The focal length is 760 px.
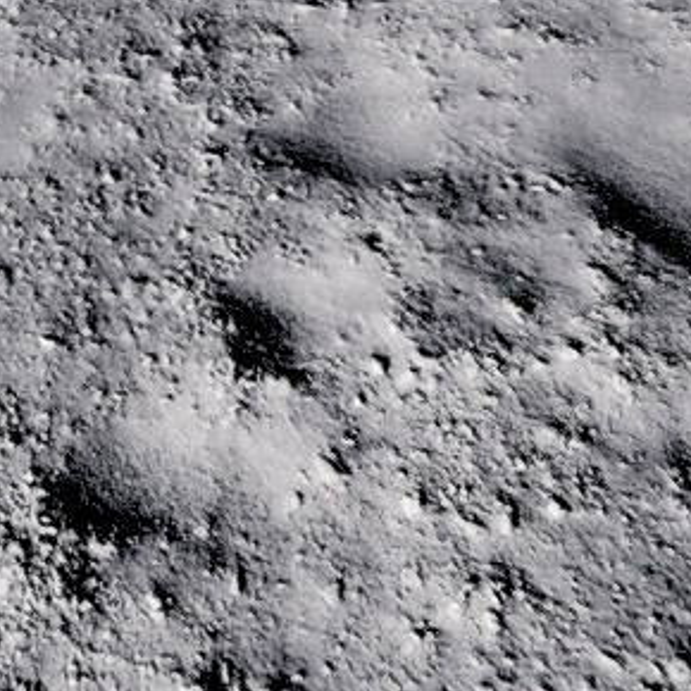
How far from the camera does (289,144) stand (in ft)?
14.0

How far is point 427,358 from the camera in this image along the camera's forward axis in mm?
3402

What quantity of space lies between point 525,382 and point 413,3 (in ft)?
9.40

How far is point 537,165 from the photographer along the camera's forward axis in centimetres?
398

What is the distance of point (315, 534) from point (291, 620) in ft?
1.10

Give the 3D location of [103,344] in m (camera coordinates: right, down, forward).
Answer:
(-1.16, -0.01, 3.63)

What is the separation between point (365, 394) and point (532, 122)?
6.19ft

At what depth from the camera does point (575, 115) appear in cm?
415

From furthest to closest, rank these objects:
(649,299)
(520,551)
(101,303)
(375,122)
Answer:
(375,122) → (101,303) → (649,299) → (520,551)

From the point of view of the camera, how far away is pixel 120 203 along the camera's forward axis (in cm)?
413

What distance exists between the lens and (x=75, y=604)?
295 centimetres

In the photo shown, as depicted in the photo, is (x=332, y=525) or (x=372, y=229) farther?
(x=372, y=229)

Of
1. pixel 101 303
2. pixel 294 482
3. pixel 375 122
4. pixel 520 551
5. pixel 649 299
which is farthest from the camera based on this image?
pixel 375 122

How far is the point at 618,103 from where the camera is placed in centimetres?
418

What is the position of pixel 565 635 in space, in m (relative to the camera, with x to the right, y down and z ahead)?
(0.77, 1.01, 2.71)

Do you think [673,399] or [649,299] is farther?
[649,299]

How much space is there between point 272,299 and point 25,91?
2.34m

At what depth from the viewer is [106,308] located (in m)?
3.74

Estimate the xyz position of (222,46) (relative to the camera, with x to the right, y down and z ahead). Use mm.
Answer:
(-796, -1932, 4861)

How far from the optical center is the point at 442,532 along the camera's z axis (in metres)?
2.96

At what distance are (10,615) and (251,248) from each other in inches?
78.0

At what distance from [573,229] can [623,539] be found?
60.3 inches

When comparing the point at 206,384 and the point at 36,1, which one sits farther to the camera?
the point at 36,1
